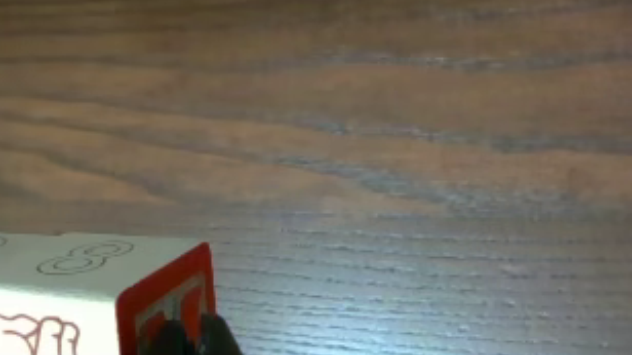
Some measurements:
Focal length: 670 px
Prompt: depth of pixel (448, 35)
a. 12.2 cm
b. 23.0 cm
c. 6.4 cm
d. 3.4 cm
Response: b. 23.0 cm

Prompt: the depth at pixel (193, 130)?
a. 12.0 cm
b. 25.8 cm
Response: b. 25.8 cm

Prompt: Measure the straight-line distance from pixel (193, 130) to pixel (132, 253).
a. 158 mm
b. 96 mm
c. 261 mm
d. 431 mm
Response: a. 158 mm

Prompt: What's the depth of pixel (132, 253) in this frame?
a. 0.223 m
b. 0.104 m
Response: b. 0.104 m

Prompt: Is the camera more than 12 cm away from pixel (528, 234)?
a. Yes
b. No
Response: a. Yes

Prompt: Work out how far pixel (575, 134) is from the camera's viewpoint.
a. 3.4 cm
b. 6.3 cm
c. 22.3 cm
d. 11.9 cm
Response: c. 22.3 cm

